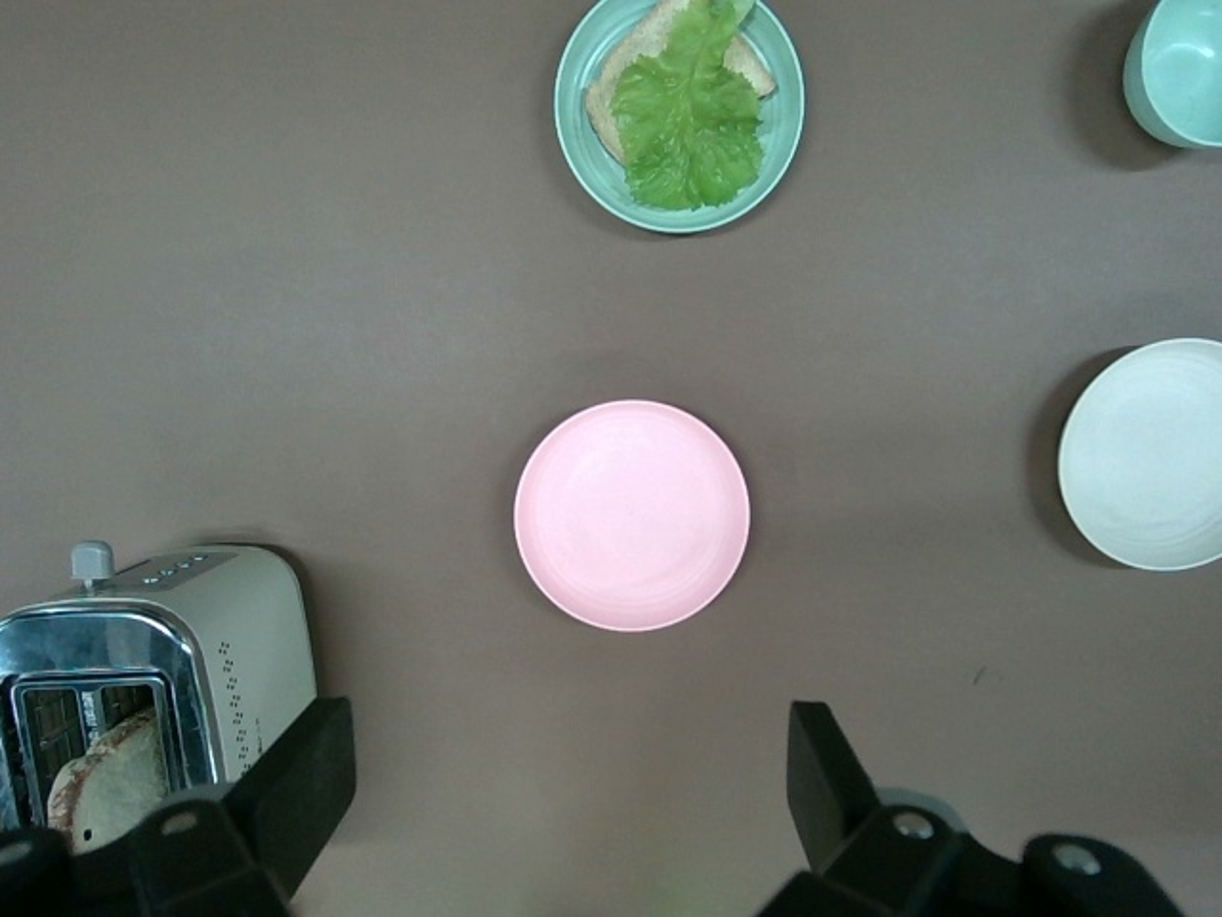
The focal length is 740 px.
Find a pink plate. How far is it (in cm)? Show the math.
Location: (634, 507)
Edge pixels: (516, 516), (749, 516)
Size in pixels = 749 − 516 = 233 px
Real size ≈ 20.0 cm
Depth = focal length × real size / size in pixels = 740 × 20.0 / 233 = 63.5 cm
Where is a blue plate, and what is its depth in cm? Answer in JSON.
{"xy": [774, 48], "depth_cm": 58.5}
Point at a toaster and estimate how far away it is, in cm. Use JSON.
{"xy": [188, 639], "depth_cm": 49.3}
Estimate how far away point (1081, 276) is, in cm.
62.5
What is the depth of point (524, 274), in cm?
62.5
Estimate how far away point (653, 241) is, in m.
0.621
